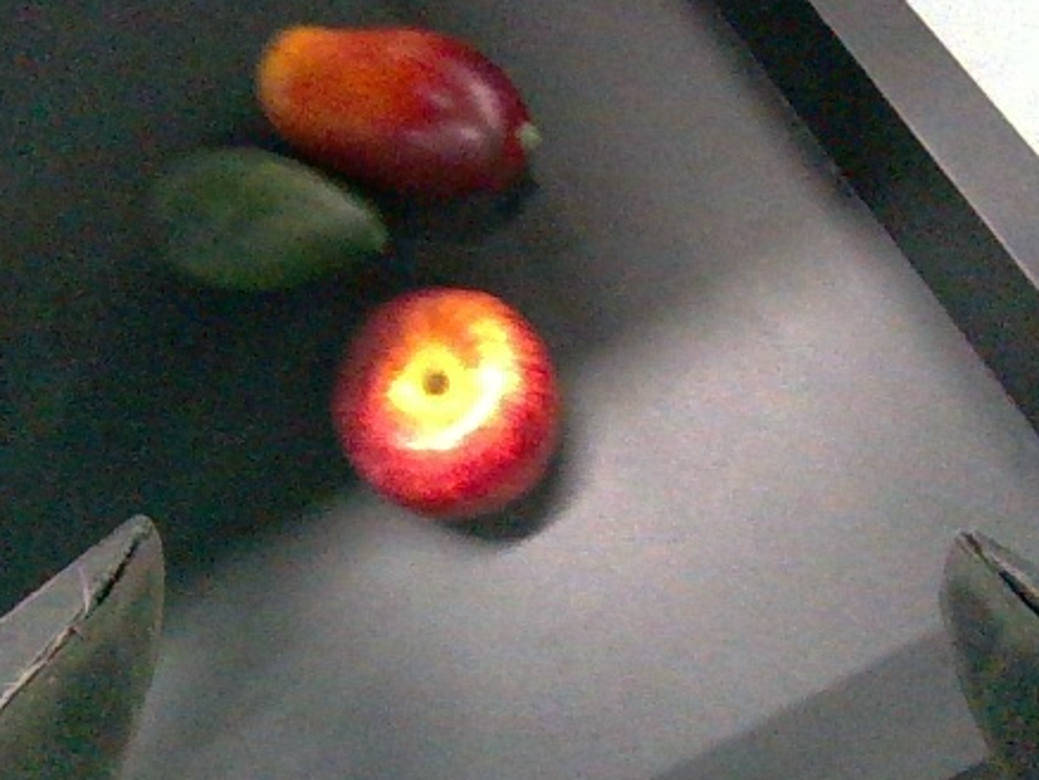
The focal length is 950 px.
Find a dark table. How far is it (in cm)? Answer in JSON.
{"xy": [759, 476], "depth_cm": 33.4}
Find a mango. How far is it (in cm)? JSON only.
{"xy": [393, 105], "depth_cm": 35.1}
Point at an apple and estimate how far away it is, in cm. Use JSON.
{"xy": [443, 400], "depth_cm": 30.9}
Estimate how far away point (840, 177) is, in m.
0.359
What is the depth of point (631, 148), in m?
0.381
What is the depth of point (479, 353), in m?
0.314
